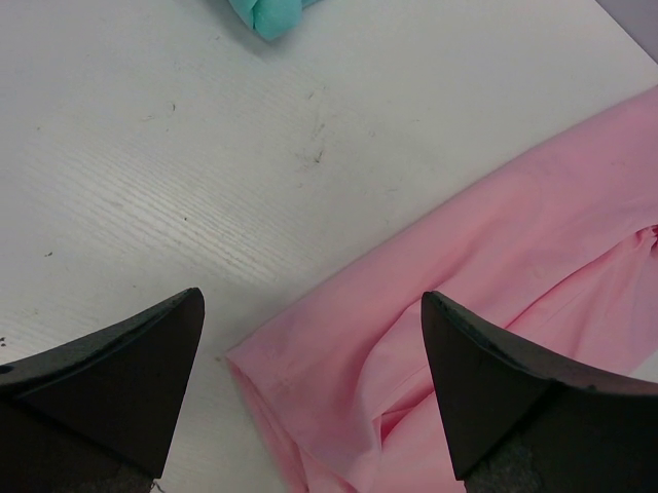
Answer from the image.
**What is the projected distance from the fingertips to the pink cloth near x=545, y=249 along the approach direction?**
5.4 inches

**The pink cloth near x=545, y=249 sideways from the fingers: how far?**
Right 7.4 inches

